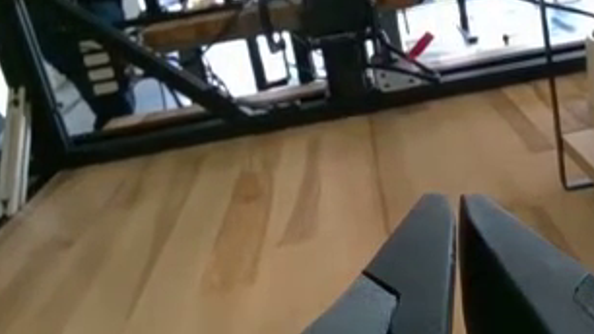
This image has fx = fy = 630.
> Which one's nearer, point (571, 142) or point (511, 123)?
point (571, 142)
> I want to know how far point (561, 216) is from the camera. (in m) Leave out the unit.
0.445
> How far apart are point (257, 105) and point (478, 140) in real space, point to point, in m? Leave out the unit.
0.295
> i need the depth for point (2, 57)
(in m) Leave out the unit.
0.771
